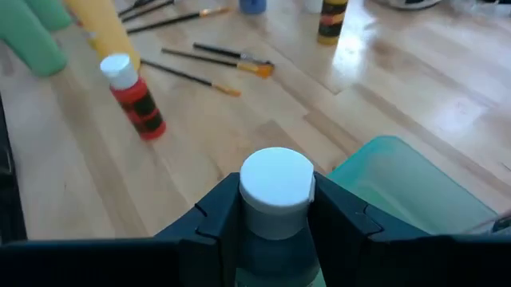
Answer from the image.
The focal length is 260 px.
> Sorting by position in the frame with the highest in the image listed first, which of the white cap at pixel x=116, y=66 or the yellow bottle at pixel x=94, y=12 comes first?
the yellow bottle
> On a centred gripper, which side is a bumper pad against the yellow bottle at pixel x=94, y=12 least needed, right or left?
right
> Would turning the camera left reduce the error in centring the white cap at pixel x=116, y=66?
yes
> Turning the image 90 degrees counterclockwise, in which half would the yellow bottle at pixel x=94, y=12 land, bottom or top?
bottom
